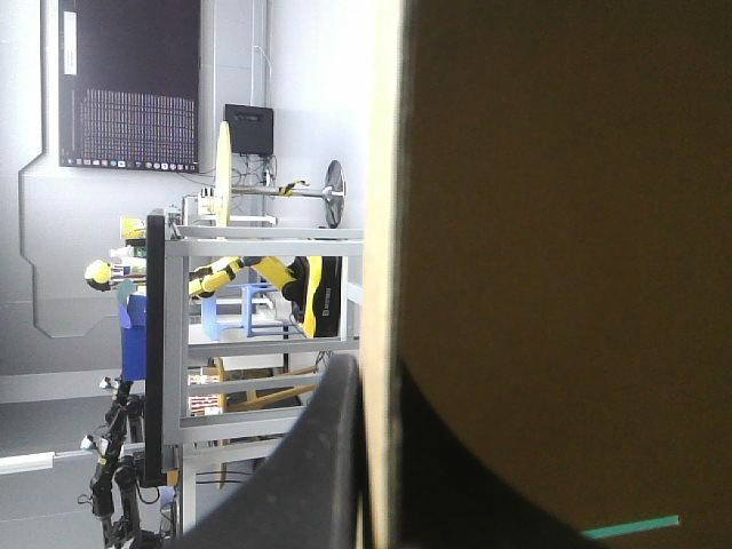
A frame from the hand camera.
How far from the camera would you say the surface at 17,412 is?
4.51 m
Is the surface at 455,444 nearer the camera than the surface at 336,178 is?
Yep
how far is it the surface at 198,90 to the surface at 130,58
0.56 m
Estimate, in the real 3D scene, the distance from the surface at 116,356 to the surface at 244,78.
2.65 m
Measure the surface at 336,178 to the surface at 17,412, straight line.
3.29 m
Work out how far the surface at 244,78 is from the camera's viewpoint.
4.87 m
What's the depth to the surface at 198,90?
4.79 m
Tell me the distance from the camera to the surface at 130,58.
4.61 m
